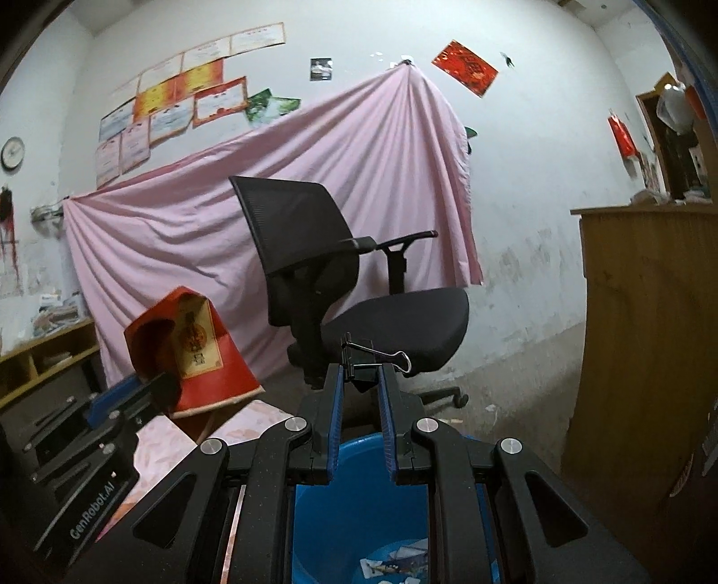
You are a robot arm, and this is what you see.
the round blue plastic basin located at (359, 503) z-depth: 12.3 in
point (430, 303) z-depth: 29.0 in
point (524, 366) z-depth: 45.1 in
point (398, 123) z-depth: 39.5 in
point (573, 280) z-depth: 50.2 in
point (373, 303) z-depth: 34.9 in
